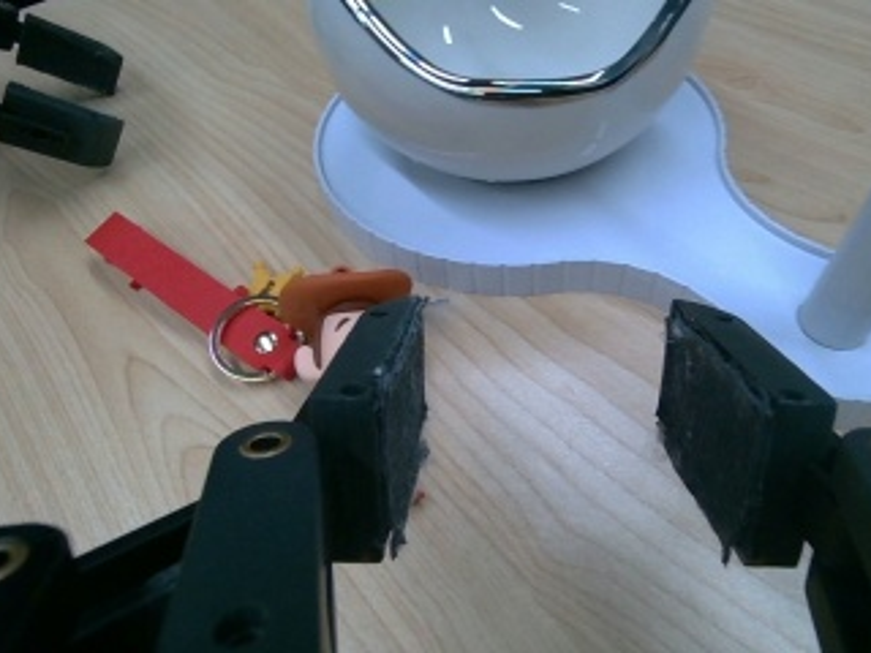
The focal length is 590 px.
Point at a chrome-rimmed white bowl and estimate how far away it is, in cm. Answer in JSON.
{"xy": [504, 88], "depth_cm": 16.3}
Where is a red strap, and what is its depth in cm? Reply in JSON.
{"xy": [200, 297], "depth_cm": 20.0}
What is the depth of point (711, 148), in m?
0.233
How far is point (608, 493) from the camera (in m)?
0.162
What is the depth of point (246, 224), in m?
0.238
